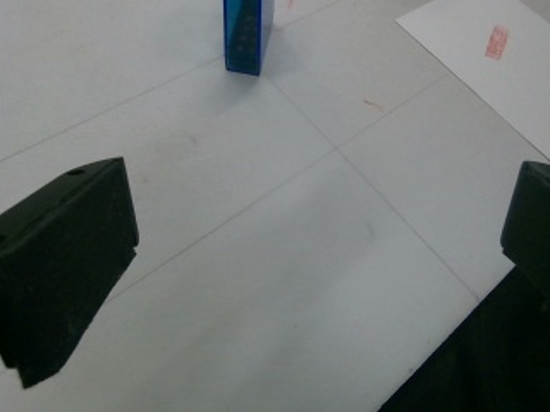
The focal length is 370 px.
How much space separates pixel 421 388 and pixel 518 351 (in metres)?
0.051

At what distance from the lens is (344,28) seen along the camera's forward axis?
24.7 cm

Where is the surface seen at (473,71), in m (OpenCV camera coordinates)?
(0.132, -0.090, 0.240)

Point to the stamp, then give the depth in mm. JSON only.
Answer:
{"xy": [248, 33], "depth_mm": 200}

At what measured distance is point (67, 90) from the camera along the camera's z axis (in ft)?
0.686

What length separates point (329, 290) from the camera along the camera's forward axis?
0.171 m

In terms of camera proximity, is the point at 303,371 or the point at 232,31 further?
the point at 232,31

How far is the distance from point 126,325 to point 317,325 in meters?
0.081

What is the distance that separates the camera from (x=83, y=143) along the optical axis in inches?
7.69

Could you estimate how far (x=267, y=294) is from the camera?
16.9 centimetres

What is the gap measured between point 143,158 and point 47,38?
0.104 meters

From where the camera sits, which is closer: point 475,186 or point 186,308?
point 186,308

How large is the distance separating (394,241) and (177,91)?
145mm

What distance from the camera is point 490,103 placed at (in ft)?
0.750

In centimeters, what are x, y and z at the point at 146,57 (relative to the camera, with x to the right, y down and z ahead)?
(-7.5, -8.8, 22.4)

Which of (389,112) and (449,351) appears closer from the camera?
(449,351)

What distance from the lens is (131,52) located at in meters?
0.225

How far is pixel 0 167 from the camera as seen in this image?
7.30 inches
